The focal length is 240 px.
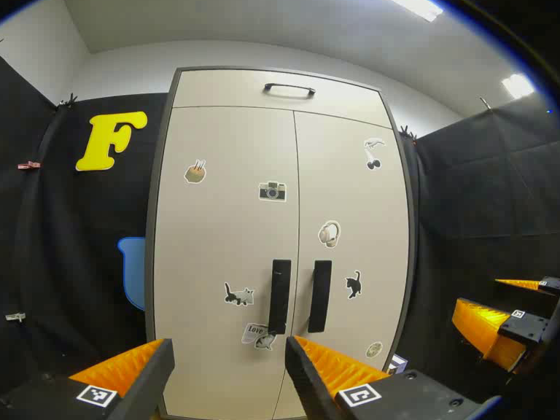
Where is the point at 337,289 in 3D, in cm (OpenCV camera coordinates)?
(11.3, 16.2, 40.1)

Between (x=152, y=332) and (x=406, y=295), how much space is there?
0.52 metres

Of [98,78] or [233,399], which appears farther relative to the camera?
[98,78]

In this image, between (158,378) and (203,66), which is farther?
(203,66)

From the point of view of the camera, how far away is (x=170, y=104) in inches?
16.26

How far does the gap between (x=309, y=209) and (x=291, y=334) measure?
0.26 m

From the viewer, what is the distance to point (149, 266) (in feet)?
1.12

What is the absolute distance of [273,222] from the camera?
0.40 m

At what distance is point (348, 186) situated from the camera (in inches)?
17.67

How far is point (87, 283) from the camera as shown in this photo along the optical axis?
1.929 feet

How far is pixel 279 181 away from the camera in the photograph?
1.384ft

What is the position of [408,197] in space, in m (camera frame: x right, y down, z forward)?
(0.296, -0.039, 0.475)

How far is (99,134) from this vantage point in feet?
2.29

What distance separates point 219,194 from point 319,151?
8.65 inches

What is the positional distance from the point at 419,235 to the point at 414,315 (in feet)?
1.40

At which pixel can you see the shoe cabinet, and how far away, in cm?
(274, 257), 39.1 cm

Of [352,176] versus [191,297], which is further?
[352,176]

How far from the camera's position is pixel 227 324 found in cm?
35.2
